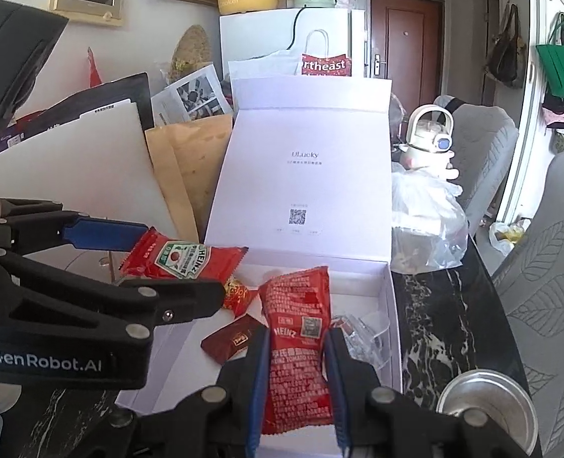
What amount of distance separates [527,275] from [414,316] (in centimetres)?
25.4

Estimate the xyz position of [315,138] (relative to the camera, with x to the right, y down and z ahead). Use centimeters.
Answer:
(4.5, -12.5, 40.9)

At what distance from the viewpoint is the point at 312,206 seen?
0.370 meters

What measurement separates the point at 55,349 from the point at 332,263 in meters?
0.315

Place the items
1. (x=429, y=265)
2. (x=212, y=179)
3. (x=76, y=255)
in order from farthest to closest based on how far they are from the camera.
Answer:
(x=212, y=179), (x=429, y=265), (x=76, y=255)

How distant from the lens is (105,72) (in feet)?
1.900

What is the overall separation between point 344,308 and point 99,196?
1.070 feet

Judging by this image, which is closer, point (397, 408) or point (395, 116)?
point (397, 408)

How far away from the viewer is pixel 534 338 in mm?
326

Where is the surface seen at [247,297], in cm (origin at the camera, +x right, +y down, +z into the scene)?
(-4.1, 7.9, 35.1)

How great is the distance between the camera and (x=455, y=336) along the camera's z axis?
30.1 centimetres

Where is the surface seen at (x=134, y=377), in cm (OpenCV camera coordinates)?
(-4.2, 4.1, 7.3)

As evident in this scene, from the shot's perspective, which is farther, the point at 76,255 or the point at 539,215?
the point at 539,215

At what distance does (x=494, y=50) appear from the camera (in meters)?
1.559

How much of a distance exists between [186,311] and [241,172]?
0.307 meters

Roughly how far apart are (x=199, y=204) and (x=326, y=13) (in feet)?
2.788

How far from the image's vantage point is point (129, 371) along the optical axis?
0.072 meters

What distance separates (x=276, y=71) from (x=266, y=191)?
18.28 inches

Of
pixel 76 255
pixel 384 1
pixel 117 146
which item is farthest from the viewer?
pixel 384 1

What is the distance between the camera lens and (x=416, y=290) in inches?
14.71

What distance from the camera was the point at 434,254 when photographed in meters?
0.361

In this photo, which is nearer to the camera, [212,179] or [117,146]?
[117,146]

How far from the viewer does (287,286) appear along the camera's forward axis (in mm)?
136
